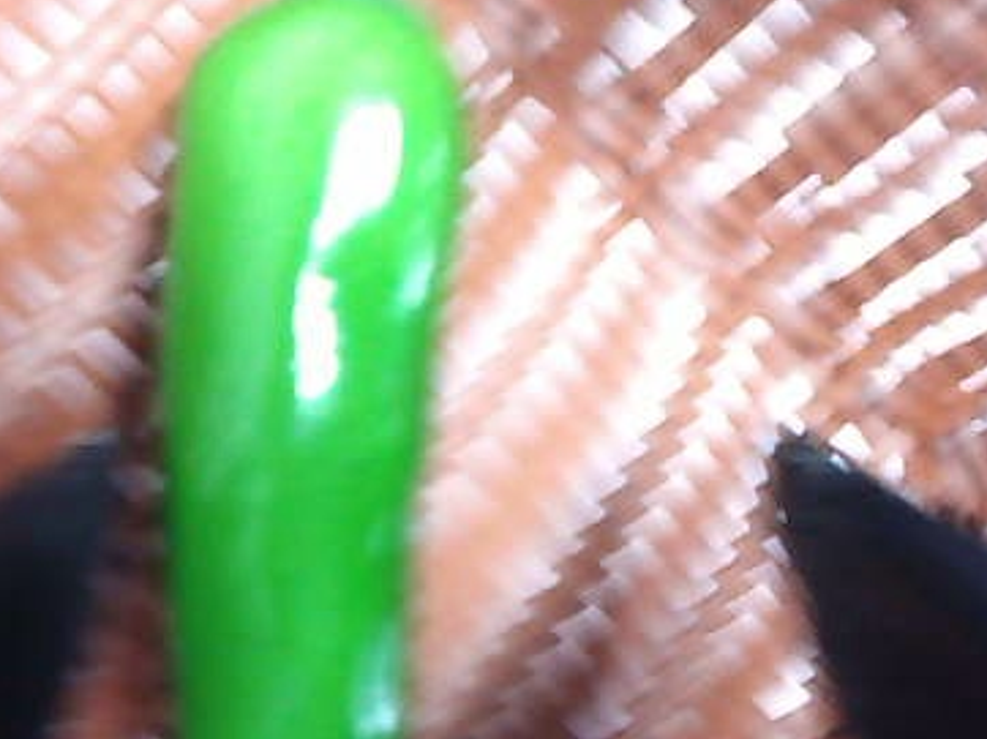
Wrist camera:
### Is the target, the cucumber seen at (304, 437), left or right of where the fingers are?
Confirmed: left.

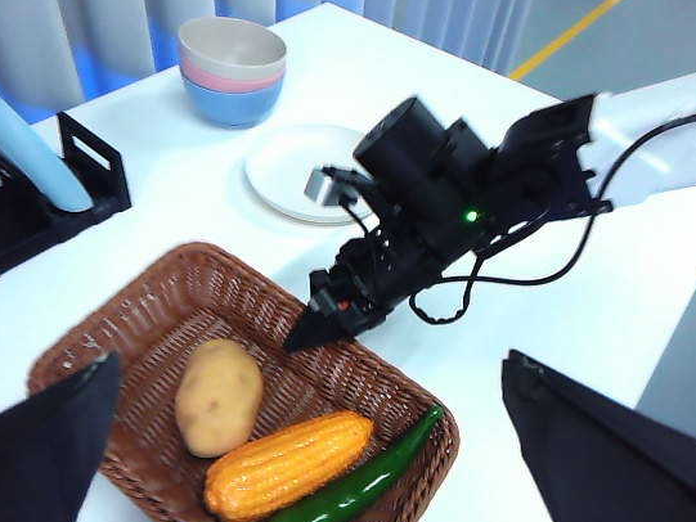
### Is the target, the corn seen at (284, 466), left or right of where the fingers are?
Confirmed: left.

